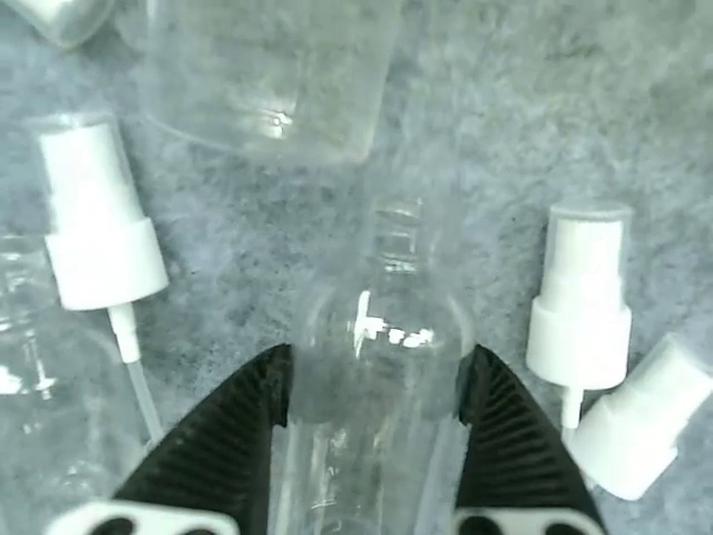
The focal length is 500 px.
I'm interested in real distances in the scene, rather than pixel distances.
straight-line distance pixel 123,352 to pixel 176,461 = 5 cm.
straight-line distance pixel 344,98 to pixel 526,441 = 8 cm.
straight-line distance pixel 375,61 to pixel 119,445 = 14 cm.
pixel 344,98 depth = 11 cm.
